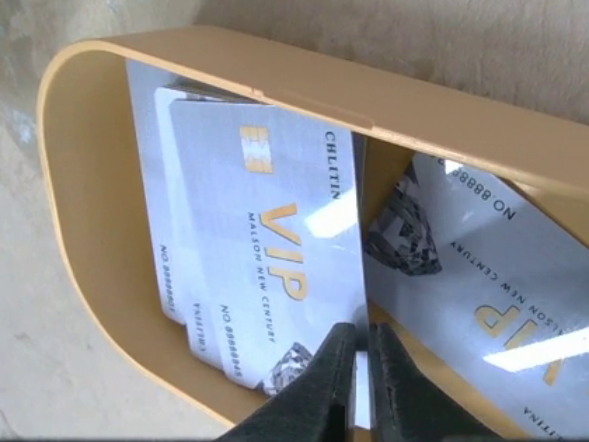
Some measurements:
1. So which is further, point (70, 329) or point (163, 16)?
point (70, 329)
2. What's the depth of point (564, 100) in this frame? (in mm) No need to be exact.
128 mm
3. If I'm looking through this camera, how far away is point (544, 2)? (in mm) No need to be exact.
125 mm
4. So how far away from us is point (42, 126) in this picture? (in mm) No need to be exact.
175 mm
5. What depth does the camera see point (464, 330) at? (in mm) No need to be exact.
158 mm
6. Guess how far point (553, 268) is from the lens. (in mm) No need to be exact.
138 mm
